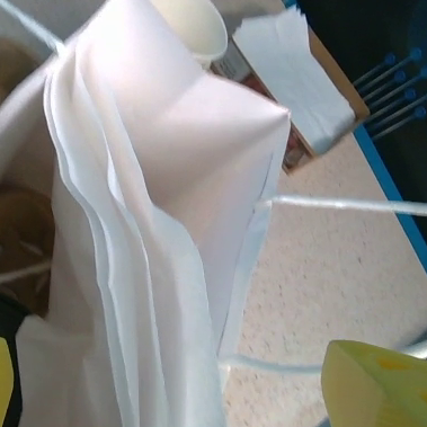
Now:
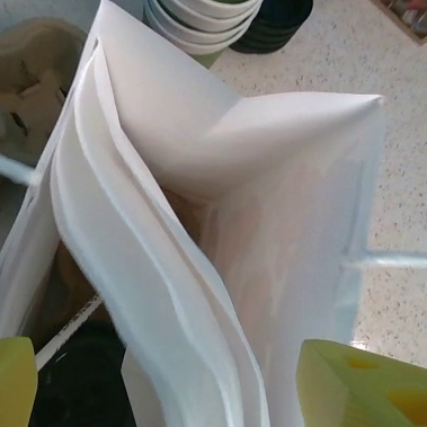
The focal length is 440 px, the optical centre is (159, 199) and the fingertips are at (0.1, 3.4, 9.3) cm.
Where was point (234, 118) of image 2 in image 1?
[190, 103]
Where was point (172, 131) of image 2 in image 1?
[138, 108]
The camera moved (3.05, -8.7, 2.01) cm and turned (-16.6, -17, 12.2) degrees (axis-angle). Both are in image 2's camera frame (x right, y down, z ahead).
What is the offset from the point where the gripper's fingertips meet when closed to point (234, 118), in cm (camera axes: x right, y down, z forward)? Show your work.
Match in image 1: (190, 103)
Lens distortion: small
Without the rotation = (190, 103) rotated by (16.6, 17, -12.2) degrees = (299, -77)
Shift in y = -77 − 118 = -195 px
Pixels from centre = -77 − 199 = -276 px
Depth = (focal length × move down − pixels from centre × move ahead) ÷ shift = (440 × (-8.7) − (-276) × 2.01) ÷ (-195) = (-3828 − (-554.76)) ÷ (-195) = -3273.24 ÷ (-195) = 16.8 cm
Right of the camera = (x − centre x) × depth ÷ focal length = (234 − 159) × 16.8 ÷ 440 = 2.9 cm
Down from the camera = (y − centre y) × depth ÷ focal length = (118 − 199) × 16.8 ÷ 440 = -3.1 cm
From the fingertips = (right, down, depth) − fingertips = (2.9, -3.1, 16.8) − (0.1, 3.4, 9.3) = (2.8, -6.5, 7.5) cm
Would closing now pinch that exact spot? no
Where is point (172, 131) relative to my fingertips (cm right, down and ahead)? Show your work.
Match in image 1: (138, 108)
Lens distortion: small
Without the rotation = (138, 108) rotated by (16.6, 17, -12.2) degrees = (239, -49)
Shift in y = -49 − 131 = -180 px
Pixels from centre = -49 − 199 = -248 px
Depth = (focal length × move down − pixels from centre × move ahead) ÷ shift = (440 × (-8.7) − (-248) × 2.01) ÷ (-180) = (-3828 − (-498.48)) ÷ (-180) = -3329.52 ÷ (-180) = 18.5 cm
Right of the camera = (x − centre x) × depth ÷ focal length = (172 − 159) × 18.5 ÷ 440 = 0.5 cm
Down from the camera = (y − centre y) × depth ÷ focal length = (131 − 199) × 18.5 ÷ 440 = -2.9 cm
From the fingertips = (right, down, depth) − fingertips = (0.5, -2.9, 18.5) − (0.1, 3.4, 9.3) = (0.4, -6.3, 9.2) cm
Would closing now pinch that exact spot? no
